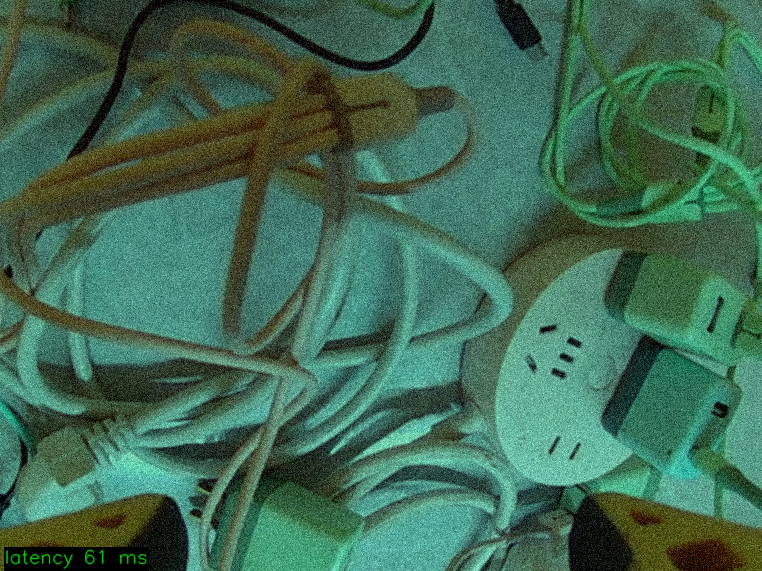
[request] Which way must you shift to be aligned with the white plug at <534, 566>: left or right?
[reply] right
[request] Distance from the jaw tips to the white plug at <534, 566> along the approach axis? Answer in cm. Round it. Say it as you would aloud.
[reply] seven centimetres
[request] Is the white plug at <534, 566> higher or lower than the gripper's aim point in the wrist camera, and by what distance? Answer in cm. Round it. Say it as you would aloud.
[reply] sixteen centimetres down
